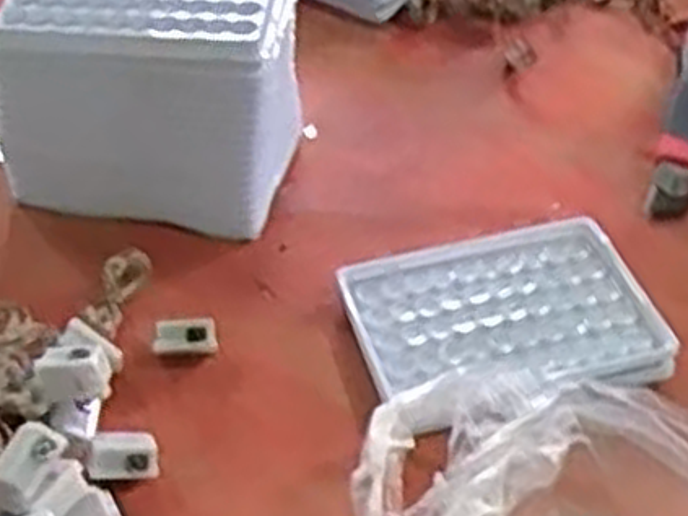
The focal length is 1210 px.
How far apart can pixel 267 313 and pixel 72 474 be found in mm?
135

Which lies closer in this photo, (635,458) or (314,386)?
(635,458)

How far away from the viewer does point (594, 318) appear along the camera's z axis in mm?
539

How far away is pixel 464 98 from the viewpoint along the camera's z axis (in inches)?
27.60

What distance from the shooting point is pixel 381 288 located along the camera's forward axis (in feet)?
1.824

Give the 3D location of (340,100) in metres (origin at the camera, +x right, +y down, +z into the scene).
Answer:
(-0.002, -0.091, 0.699)

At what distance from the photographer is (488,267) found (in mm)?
567

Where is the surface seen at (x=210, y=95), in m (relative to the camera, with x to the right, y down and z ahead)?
(-0.059, -0.072, 0.541)

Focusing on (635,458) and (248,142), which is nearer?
(635,458)

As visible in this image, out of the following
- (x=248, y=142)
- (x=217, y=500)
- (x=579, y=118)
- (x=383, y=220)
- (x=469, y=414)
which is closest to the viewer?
(x=469, y=414)

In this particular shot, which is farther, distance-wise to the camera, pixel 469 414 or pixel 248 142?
pixel 248 142

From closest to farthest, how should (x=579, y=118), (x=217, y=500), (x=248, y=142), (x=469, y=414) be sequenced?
1. (x=469, y=414)
2. (x=217, y=500)
3. (x=248, y=142)
4. (x=579, y=118)

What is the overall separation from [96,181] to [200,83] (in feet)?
0.288

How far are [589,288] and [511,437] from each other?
0.137 metres

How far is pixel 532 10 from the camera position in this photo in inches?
29.49

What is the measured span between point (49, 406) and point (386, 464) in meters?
0.147

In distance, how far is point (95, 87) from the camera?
1.792ft

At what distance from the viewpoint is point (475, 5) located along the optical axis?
2.437 ft

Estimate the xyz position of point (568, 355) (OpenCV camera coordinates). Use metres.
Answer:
(0.098, 0.043, 0.525)

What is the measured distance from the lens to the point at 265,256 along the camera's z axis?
0.591m

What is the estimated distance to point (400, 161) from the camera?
65.8 cm

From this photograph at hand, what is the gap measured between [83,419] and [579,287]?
0.228 meters

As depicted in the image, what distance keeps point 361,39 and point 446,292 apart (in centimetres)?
22.9
